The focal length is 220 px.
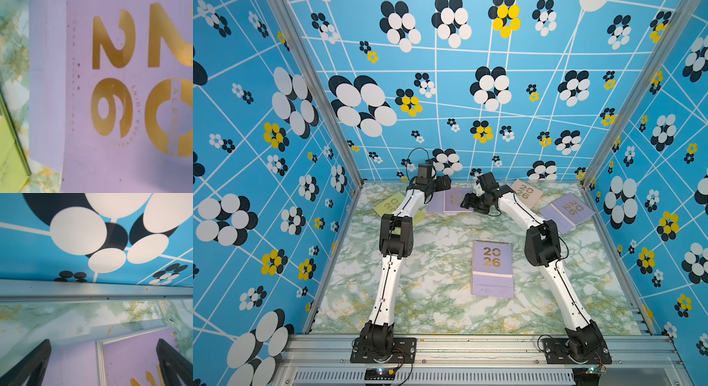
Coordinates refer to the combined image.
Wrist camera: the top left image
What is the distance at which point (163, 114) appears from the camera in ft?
0.38

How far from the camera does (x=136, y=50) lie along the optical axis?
12.8 centimetres

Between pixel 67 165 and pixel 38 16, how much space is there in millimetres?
121

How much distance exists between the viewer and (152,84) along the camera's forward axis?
11.9 cm

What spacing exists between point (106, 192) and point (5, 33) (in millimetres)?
204

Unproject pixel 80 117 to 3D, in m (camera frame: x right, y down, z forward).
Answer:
(-0.009, 0.014, 0.172)

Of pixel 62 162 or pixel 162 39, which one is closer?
pixel 162 39

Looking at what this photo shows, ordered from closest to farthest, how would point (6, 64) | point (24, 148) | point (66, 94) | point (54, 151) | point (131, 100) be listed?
1. point (131, 100)
2. point (66, 94)
3. point (54, 151)
4. point (24, 148)
5. point (6, 64)

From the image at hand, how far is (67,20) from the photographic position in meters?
0.19

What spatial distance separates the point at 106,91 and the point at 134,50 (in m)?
0.03

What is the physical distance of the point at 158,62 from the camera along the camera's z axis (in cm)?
11.5

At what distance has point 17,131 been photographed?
0.27 metres

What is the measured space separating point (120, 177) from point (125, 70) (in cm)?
6.3

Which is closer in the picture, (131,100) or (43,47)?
(131,100)

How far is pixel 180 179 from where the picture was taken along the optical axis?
0.352 feet

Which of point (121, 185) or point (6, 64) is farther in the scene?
point (6, 64)

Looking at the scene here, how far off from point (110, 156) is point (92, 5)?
9.3 cm

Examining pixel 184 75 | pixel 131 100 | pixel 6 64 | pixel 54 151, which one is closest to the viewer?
pixel 184 75

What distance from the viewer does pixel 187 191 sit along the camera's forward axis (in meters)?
0.10

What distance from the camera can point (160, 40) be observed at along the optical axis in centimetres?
11.4

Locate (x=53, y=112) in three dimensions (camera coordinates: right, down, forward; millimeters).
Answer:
(-31, 12, 205)

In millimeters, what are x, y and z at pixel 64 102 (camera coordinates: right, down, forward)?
(-21, 5, 189)

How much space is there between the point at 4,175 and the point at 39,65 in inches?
5.13
